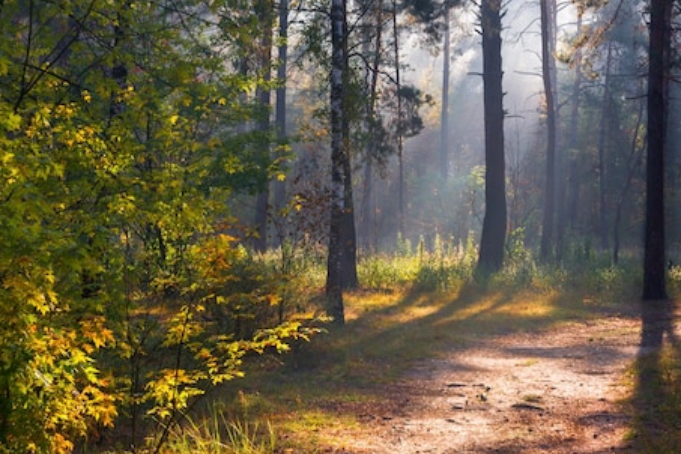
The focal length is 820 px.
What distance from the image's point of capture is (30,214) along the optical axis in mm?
4827

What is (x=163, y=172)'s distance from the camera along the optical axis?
20.0 ft

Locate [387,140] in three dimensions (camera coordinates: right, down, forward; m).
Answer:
(1.25, -2.33, 22.10)

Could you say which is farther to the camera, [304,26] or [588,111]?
[588,111]

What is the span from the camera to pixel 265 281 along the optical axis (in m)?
10.6

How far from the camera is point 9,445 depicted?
4.70 meters

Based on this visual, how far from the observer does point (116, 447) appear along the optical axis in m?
6.70

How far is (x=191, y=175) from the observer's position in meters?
7.01

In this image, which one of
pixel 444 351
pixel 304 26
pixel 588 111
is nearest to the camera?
pixel 444 351

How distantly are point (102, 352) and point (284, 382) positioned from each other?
2475 millimetres

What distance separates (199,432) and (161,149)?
2.60m

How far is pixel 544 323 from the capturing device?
1431 centimetres

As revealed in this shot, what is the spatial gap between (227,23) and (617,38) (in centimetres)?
3183

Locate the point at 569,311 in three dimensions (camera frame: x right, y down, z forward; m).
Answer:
(4.27, 1.59, 15.55)

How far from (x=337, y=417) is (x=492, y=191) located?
13.2m

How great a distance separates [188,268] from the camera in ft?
19.8

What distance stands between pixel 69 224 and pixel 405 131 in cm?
1828

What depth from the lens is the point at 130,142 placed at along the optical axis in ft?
21.7

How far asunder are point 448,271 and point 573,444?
12066 millimetres

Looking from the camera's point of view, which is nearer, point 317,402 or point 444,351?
point 317,402

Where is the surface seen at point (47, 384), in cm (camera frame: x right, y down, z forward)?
(-165, 89, 458)

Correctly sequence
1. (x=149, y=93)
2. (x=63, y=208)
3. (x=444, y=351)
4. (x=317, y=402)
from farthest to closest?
(x=444, y=351)
(x=317, y=402)
(x=149, y=93)
(x=63, y=208)
